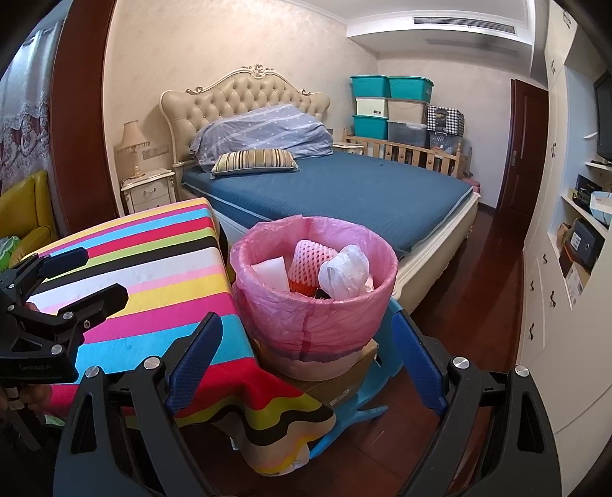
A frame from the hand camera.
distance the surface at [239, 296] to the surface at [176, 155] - 2.022 m
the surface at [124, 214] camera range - 1.393 m
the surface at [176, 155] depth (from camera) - 1.740 m
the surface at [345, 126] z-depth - 3.076 m
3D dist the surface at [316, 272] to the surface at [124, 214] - 1.790 m
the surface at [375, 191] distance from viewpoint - 1.089 m
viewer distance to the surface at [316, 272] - 0.359 m
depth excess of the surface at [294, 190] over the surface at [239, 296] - 0.745 m
